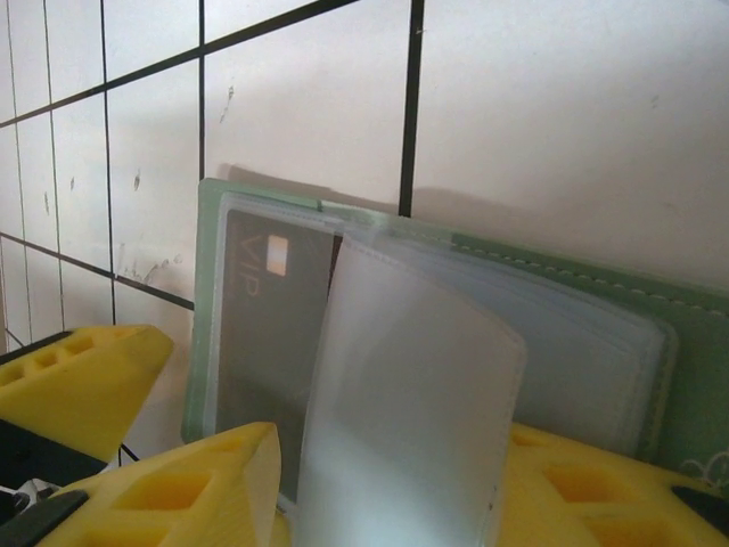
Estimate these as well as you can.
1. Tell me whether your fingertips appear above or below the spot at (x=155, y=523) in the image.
above
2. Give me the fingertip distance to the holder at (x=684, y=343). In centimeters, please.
5.9 centimeters
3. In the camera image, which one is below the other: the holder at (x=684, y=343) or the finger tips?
the finger tips
